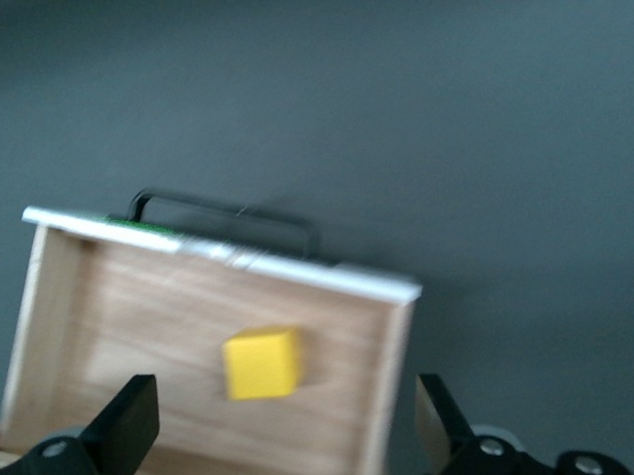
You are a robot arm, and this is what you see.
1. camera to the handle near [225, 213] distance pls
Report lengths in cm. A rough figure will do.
50
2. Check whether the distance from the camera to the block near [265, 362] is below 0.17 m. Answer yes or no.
No.
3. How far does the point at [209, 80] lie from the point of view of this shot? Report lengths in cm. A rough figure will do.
49
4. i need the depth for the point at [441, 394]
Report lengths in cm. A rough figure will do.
13
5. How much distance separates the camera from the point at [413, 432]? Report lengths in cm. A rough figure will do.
50
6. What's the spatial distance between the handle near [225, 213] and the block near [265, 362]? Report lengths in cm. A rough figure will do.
21
